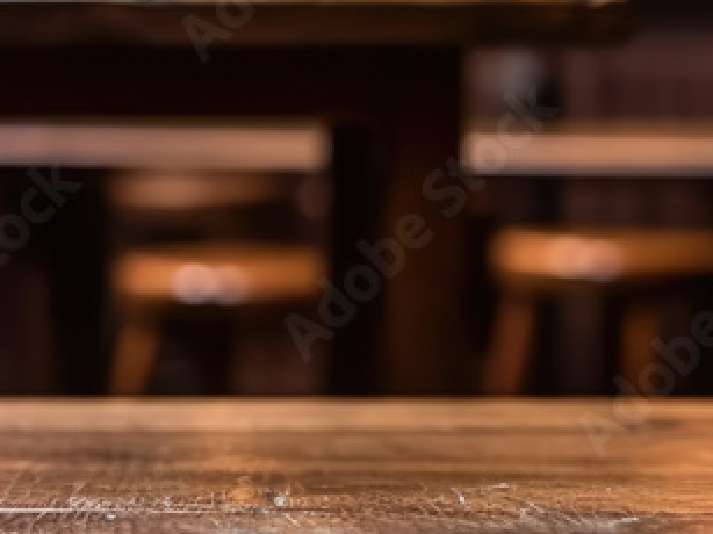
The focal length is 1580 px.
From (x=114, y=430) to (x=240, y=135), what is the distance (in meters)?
3.02

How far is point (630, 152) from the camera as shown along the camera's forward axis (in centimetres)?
314

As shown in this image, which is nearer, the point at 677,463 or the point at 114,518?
the point at 114,518

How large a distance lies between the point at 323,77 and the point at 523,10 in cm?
23

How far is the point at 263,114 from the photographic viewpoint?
65.6 inches

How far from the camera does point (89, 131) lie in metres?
3.98

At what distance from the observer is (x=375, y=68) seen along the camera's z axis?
1.65 m

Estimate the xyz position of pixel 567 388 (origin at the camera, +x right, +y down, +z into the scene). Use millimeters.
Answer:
(582, 337, 4561)

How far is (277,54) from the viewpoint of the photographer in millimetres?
1655

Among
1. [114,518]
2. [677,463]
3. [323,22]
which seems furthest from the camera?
[323,22]

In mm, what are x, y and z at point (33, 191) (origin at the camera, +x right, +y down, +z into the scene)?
(-696, -162, 3346)

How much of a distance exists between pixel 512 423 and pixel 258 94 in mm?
689

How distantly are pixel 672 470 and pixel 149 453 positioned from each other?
297mm

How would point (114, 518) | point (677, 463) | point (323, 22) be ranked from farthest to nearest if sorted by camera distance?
point (323, 22) → point (677, 463) → point (114, 518)

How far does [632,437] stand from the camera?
1.02m

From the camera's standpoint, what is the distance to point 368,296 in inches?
71.7

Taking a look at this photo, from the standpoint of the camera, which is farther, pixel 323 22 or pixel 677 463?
pixel 323 22

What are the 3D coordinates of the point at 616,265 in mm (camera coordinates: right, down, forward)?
(474, -5, 3001)

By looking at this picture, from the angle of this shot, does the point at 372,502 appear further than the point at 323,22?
No

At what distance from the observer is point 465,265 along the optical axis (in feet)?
5.25

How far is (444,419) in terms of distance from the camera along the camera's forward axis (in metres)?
1.08

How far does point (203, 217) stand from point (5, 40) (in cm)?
292

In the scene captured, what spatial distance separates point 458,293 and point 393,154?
0.16 metres
